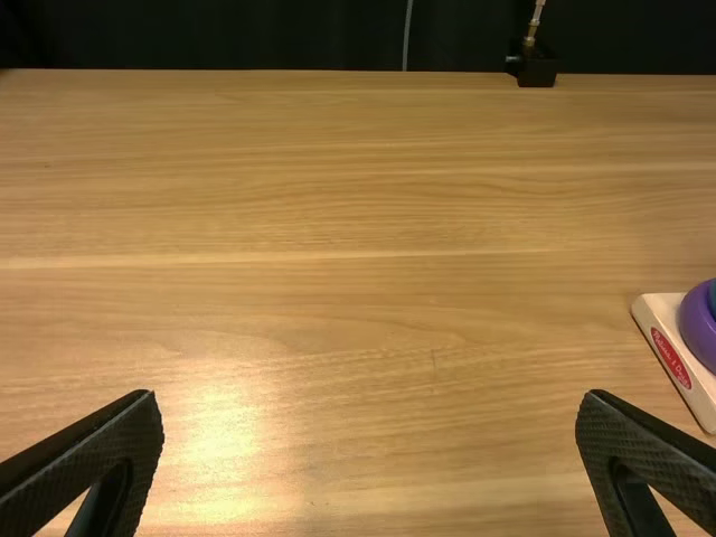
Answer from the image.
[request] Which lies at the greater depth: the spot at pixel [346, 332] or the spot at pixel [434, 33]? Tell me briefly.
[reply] I'd go with the spot at pixel [434, 33].
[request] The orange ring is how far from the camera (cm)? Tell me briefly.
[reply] I can't see the orange ring here.
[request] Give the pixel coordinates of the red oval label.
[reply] [671, 359]
